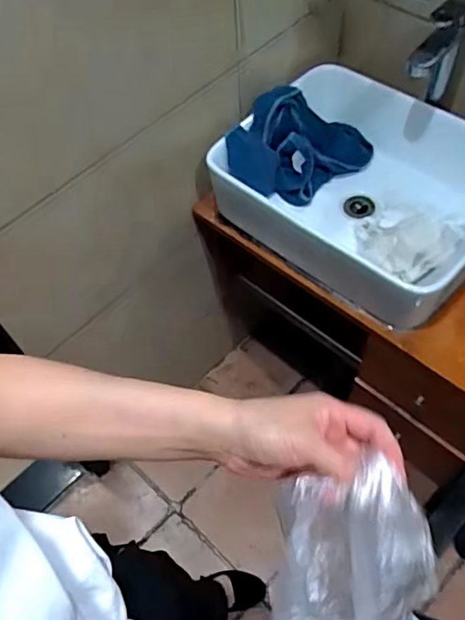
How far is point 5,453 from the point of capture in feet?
1.293

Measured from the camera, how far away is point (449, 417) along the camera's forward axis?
0.887m

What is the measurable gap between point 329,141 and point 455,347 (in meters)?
0.438

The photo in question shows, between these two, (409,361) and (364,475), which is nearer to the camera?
(364,475)

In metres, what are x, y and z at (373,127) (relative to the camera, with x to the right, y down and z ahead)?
(0.258, -0.330, 1.016)

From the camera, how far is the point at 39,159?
73.9cm

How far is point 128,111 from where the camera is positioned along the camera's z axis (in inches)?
32.58

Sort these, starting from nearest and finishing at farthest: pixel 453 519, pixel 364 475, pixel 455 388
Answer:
pixel 364 475 → pixel 455 388 → pixel 453 519

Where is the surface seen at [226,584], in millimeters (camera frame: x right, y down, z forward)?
(-14, 652, 1208)

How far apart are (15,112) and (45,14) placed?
0.416ft

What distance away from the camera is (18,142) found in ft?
2.331

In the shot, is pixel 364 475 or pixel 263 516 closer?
pixel 364 475

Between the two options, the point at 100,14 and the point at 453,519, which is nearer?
the point at 100,14

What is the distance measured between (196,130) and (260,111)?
12.3 cm

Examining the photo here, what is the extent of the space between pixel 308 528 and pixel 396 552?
6.0 cm

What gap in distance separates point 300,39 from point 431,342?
58.5cm

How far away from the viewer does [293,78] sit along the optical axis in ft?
3.377

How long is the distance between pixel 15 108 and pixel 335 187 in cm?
57.1

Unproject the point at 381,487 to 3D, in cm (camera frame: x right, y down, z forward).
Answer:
(9.7, 11.8, 34.2)

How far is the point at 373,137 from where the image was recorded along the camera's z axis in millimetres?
1024

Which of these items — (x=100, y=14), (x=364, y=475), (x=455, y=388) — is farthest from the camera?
(x=455, y=388)

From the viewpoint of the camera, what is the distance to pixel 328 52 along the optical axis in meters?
1.045

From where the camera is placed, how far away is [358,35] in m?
1.015
